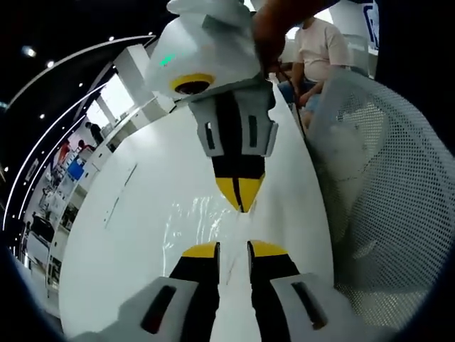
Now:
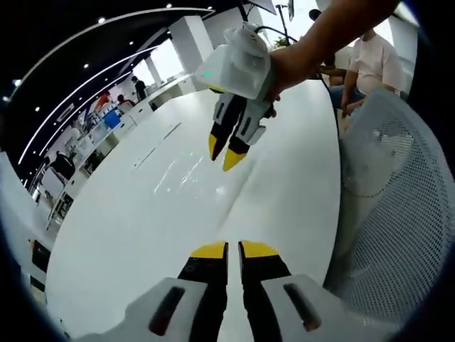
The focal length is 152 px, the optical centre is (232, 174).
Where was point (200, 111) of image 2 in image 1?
[155, 143]
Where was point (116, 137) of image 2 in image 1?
[84, 188]
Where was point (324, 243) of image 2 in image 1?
[321, 243]
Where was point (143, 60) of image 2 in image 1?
[94, 101]
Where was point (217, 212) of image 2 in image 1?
hidden
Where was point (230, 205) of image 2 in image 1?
hidden
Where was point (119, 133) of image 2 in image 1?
[85, 183]
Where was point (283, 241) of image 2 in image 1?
hidden
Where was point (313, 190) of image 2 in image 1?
[291, 194]
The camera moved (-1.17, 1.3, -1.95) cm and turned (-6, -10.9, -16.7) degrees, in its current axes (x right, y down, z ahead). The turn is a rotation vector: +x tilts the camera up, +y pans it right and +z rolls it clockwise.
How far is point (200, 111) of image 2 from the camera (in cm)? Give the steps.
In image 1: (155, 143)
Lens distortion: too large to triangulate
Estimated depth ≈ 65.9 cm
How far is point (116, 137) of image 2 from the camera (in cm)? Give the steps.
In image 1: (84, 188)
Lens distortion: too large to triangulate
Estimated depth ≈ 182.1 cm
